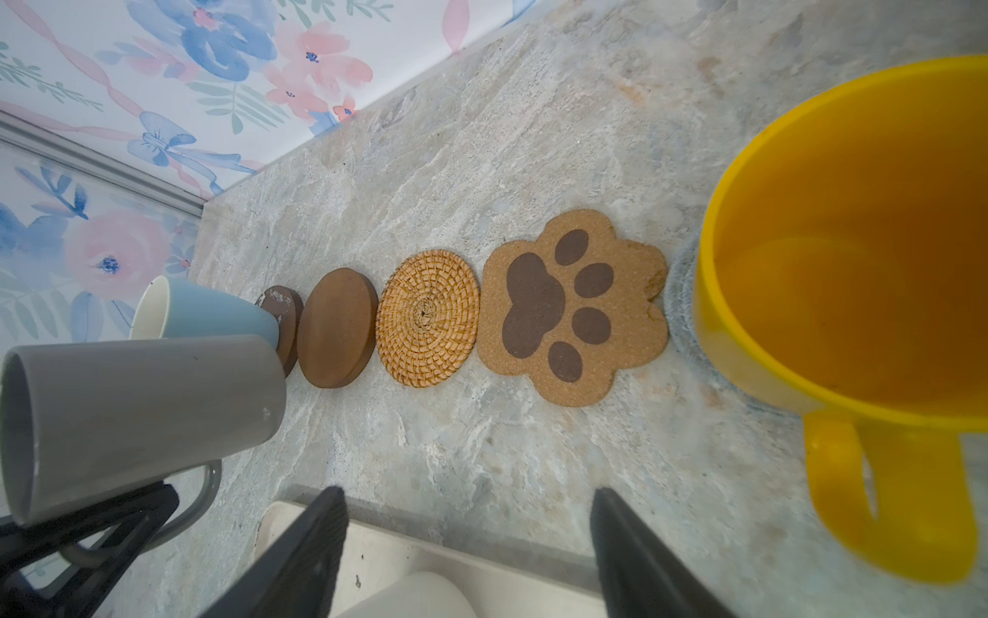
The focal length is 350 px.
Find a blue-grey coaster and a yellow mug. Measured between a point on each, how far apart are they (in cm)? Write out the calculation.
Blue-grey coaster: at (682, 310), depth ~ 18.5 cm
Yellow mug: at (856, 268), depth ~ 15.1 cm
Gap in the image plane ~ 5.7 cm
Depth gap = 18.5 - 15.1 = 3.4 cm
Straight-line distance = sqrt(gap in the image plane**2 + depth gap**2) = sqrt(5.7**2 + 3.4**2) = 6.6 cm
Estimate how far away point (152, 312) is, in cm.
33.7
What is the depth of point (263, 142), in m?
0.509
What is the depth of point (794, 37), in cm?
19.0
